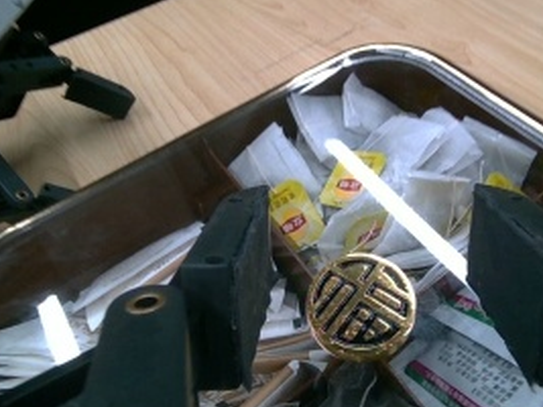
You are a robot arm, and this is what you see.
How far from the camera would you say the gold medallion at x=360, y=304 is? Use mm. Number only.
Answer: 134
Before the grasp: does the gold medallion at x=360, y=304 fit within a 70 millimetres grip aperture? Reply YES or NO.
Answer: YES.
